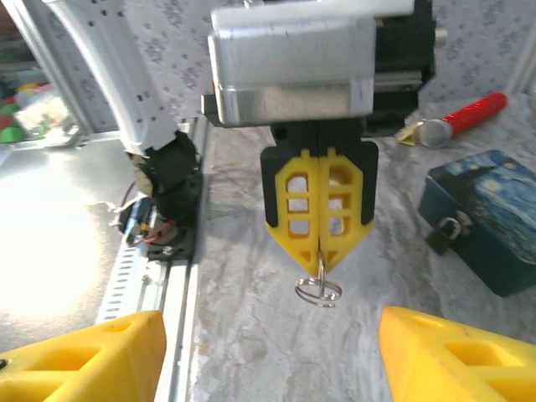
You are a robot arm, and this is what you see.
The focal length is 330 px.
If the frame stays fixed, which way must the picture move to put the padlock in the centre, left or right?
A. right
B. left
B. left
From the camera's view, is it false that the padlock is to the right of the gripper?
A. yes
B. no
B. no
